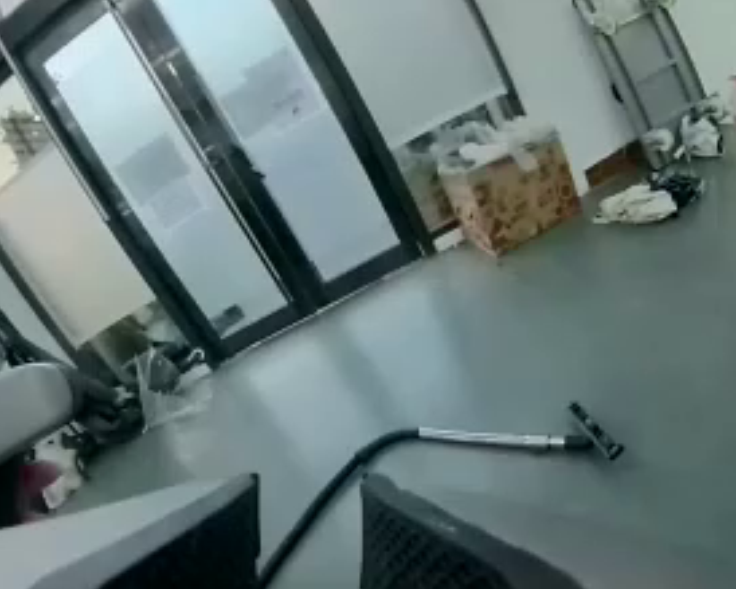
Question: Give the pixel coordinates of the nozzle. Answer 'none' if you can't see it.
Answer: 597,442

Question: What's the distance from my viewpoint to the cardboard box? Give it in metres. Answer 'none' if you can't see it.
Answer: 2.06

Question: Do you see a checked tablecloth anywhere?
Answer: No.

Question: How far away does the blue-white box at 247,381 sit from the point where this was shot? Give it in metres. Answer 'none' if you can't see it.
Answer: none

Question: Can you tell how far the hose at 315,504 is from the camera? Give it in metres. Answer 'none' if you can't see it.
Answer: 1.22

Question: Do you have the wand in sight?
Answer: Yes.

